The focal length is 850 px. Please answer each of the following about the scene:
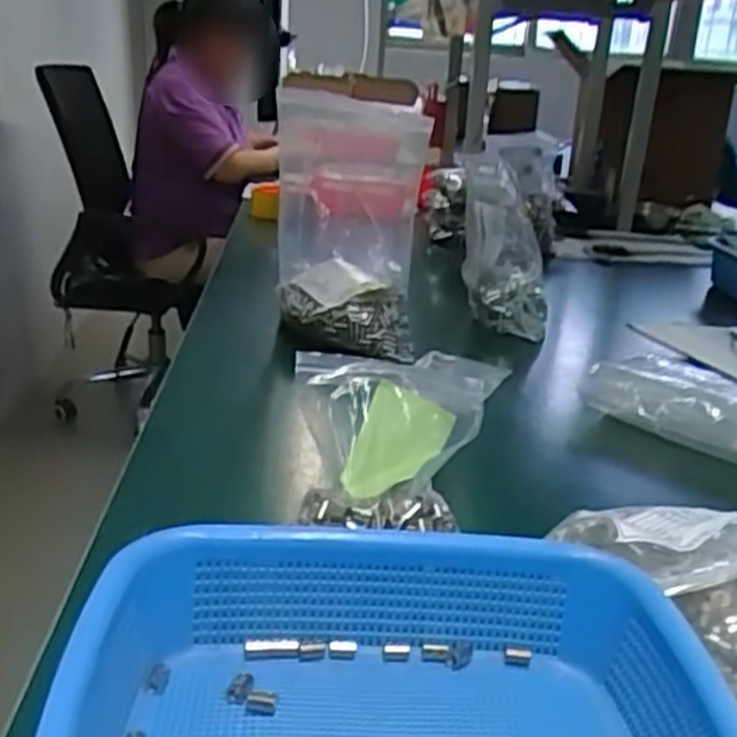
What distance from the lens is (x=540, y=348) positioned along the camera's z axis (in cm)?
108.2

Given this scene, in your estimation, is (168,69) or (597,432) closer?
(597,432)

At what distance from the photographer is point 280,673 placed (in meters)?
0.461

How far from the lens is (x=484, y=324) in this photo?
1.130 m

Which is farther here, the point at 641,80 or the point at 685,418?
the point at 641,80

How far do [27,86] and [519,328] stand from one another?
1.860 m

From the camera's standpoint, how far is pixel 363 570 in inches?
18.46

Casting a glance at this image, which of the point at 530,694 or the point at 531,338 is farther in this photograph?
the point at 531,338

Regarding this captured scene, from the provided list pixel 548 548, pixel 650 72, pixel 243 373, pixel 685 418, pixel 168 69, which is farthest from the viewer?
pixel 168 69

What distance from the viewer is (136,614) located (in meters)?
0.433

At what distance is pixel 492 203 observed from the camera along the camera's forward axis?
3.622ft

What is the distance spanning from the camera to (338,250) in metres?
0.996

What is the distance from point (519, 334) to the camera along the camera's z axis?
43.79 inches

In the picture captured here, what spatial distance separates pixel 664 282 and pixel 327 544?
47.37 inches

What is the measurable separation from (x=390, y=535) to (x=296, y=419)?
31.5cm

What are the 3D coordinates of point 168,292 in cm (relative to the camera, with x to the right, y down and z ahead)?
(-57.1, -21.6, 247.5)

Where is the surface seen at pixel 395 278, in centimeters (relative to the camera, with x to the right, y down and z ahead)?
(3.3, -10.6, 101.7)

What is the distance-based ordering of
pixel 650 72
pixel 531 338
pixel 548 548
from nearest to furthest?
pixel 548 548, pixel 531 338, pixel 650 72

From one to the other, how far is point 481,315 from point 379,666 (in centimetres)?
71.6

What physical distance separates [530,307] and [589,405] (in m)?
0.260

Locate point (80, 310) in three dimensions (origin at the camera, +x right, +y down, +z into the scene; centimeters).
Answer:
(-83.2, -16.5, 250.4)

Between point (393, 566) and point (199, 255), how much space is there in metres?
2.050

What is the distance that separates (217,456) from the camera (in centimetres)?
73.6
